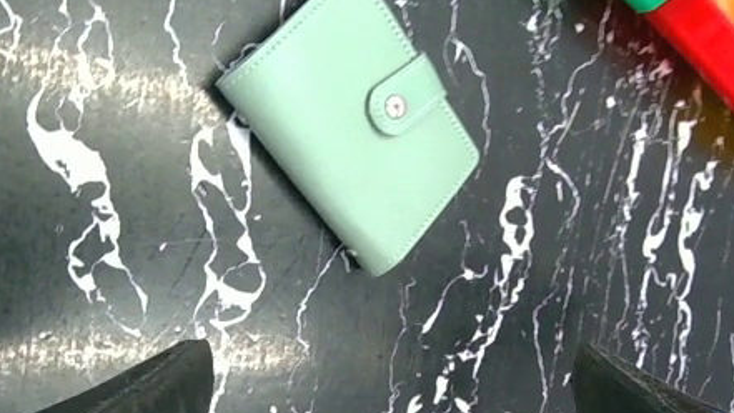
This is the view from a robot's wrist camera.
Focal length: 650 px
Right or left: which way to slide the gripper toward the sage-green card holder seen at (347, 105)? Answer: Left, as far as I can tell.
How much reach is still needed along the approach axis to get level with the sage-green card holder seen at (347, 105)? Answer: 0.137m in the pointing direction.
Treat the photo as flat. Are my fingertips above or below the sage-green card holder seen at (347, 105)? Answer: The fingertips appear below the sage-green card holder seen at (347, 105) in the photo.
